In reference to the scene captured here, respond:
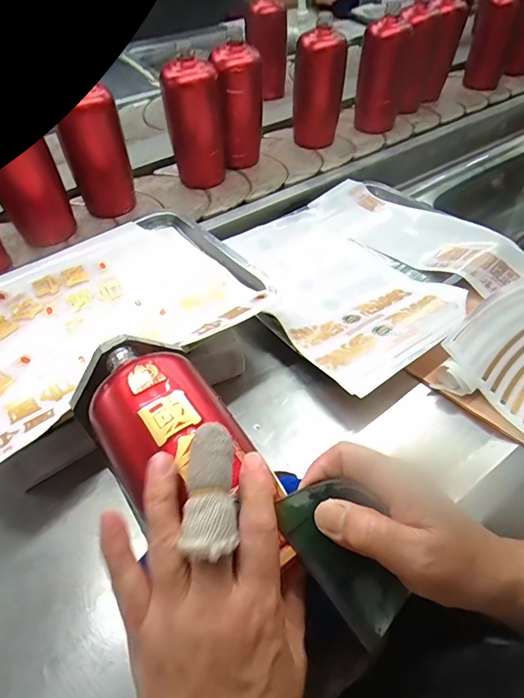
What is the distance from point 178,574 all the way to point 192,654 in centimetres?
3.3

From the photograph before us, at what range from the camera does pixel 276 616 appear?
0.20 m

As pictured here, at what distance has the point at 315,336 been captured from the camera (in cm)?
46.3

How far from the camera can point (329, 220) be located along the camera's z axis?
0.65 meters

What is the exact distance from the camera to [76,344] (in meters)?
0.43

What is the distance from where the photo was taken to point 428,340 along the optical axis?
1.412 feet

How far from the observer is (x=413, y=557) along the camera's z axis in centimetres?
21.1

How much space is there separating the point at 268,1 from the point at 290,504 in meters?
0.98

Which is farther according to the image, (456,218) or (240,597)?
(456,218)

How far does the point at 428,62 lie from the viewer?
0.82 metres

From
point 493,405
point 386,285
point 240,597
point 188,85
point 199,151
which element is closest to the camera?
point 240,597

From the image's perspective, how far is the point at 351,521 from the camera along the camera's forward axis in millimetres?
223

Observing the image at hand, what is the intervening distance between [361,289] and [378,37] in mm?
498

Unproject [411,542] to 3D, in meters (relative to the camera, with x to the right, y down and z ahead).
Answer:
(0.076, 0.098, 0.213)

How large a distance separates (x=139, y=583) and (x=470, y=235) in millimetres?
577

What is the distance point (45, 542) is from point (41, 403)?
0.12 meters

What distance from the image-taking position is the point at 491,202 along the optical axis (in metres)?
0.88

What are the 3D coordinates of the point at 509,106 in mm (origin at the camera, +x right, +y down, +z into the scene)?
(511, -503, 872)

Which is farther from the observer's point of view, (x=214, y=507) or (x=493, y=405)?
(x=493, y=405)

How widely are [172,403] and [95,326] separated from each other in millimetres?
231

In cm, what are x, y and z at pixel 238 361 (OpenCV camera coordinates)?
(-2.5, 1.3, 44.9)

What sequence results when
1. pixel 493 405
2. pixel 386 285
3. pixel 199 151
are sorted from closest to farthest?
pixel 493 405
pixel 386 285
pixel 199 151

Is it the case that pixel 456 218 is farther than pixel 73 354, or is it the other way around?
pixel 456 218
